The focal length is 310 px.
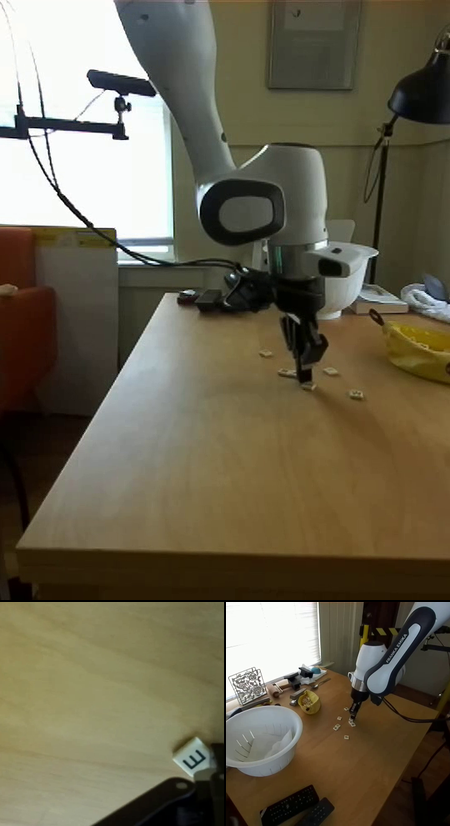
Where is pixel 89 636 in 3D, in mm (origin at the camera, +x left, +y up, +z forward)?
(10, 36, 150)

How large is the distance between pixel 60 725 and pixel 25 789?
0.050 m

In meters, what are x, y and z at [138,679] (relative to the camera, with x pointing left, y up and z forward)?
(-0.013, 0.017, 0.155)

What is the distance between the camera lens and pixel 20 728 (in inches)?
6.93

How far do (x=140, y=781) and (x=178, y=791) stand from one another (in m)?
0.070

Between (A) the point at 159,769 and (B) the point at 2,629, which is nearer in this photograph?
(B) the point at 2,629

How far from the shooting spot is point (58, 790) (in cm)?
19.1

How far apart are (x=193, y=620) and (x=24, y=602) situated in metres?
0.076

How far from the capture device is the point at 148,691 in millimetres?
157

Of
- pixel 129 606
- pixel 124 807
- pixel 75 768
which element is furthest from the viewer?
pixel 75 768

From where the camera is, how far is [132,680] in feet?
0.510

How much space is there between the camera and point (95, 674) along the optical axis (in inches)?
6.19

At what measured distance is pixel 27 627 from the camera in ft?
0.500

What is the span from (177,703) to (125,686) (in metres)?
0.028

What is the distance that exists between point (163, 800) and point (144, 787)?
7.6 centimetres

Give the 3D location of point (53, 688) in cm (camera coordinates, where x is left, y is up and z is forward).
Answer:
(2.8, 1.3, 16.3)

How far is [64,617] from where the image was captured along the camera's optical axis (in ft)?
0.485

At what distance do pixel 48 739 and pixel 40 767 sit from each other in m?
0.020

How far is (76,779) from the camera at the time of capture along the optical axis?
0.186 m

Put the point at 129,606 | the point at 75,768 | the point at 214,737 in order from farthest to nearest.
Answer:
the point at 75,768, the point at 214,737, the point at 129,606

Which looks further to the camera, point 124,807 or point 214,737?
point 214,737

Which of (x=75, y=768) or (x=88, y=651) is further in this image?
(x=75, y=768)

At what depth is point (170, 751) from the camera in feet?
0.556
